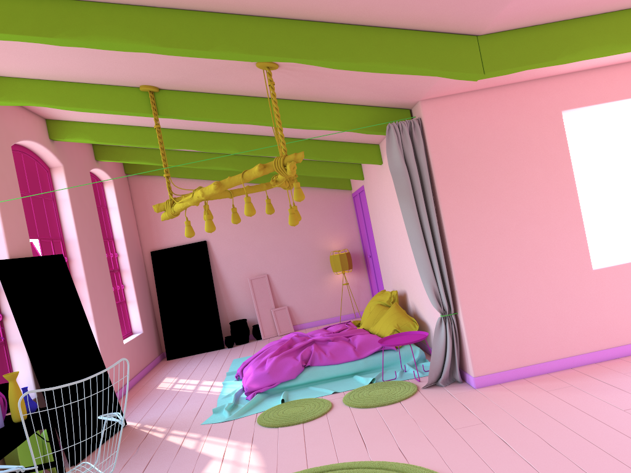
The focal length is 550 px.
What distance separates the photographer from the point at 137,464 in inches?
205

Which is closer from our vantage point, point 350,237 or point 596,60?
point 596,60

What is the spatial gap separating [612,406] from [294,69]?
3.82 meters

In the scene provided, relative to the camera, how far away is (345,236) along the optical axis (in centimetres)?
1146

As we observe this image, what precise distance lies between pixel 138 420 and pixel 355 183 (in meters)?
6.02

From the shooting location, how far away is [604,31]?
3.81 metres

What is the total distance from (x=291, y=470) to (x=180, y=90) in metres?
3.83

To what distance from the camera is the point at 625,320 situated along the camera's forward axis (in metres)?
5.56

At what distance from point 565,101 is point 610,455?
348 centimetres

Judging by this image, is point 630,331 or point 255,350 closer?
point 630,331

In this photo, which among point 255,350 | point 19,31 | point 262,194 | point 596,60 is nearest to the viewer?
point 19,31

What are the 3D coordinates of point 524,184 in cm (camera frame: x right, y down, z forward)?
(210, -59, 551)

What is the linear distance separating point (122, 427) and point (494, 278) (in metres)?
3.68

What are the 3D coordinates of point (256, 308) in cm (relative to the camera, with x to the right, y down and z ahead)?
(-121, 134, 1110)

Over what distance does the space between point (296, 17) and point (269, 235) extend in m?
7.86

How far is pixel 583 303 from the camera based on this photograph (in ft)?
18.1

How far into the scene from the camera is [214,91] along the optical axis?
5.60 metres

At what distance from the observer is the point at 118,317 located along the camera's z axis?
29.3 feet

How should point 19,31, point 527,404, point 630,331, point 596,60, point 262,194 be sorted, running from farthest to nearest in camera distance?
point 262,194 > point 630,331 > point 596,60 > point 527,404 > point 19,31

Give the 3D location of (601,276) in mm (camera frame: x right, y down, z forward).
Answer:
(2898, 339, 5545)

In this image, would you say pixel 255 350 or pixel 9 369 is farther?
pixel 255 350

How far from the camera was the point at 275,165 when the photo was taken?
15.2 feet

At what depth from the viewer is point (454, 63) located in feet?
12.3
